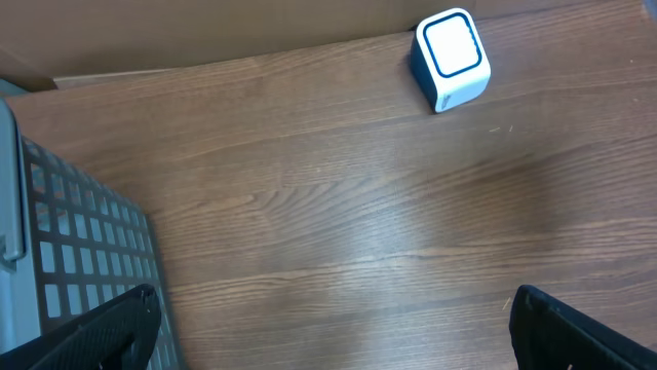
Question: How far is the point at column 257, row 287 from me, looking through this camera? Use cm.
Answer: 48.8 cm

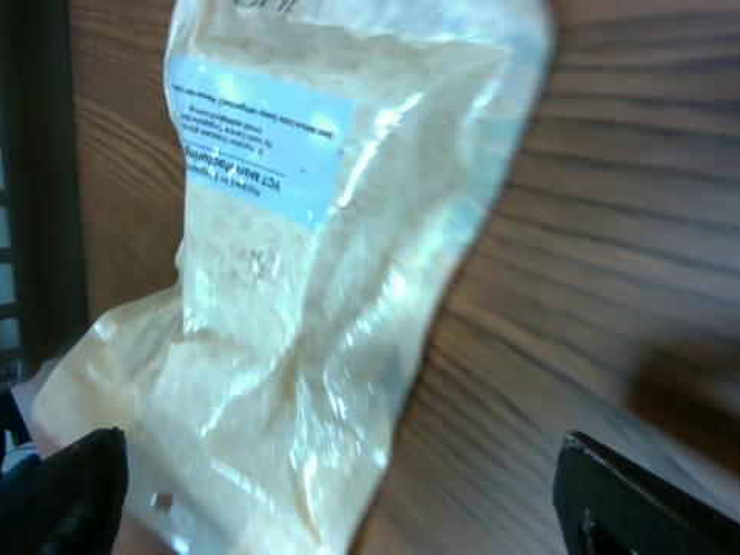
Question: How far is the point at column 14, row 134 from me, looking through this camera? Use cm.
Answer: 29.9 cm

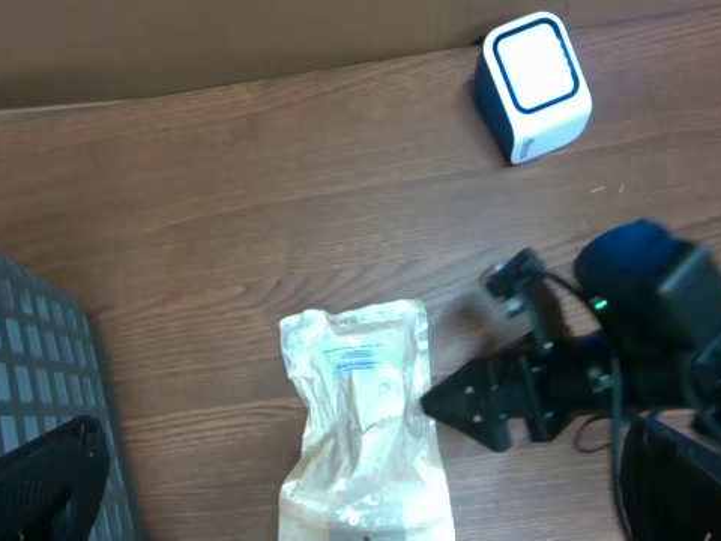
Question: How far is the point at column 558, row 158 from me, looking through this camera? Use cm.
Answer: 54.5 cm

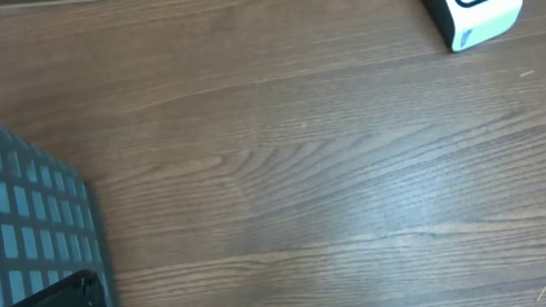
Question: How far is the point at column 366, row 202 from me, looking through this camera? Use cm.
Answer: 48.8 cm

